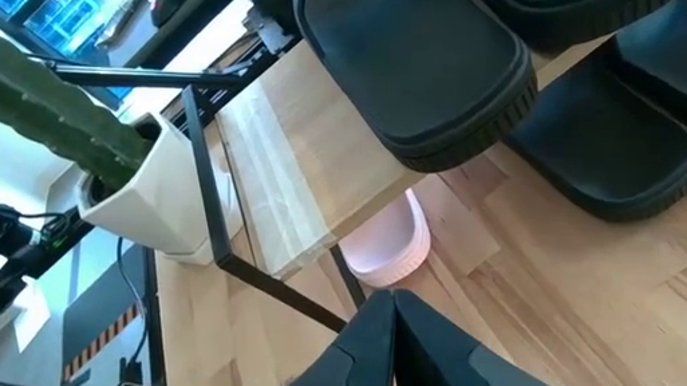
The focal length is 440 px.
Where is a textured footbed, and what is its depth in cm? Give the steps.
Position in the image: (604, 145)
Edge pixels: (564, 193), (649, 107)
Size in pixels = √((649 - 564)² + (193 - 107)²) = 121 px
Physical size ≈ 8.2 cm
Depth = focal length · physical size / size in pixels = 440 · 8.2 / 121 = 29.8 cm
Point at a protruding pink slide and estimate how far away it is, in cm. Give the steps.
Position in the image: (387, 245)
Edge pixels: (353, 273), (425, 219)
Size in pixels = √((425 - 353)² + (273 - 219)²) = 90 px
Physical size ≈ 8.0 cm
Depth = focal length · physical size / size in pixels = 440 · 8.0 / 90 = 39.1 cm
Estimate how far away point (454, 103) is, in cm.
20.1
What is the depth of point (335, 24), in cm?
27.6
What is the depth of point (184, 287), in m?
0.527
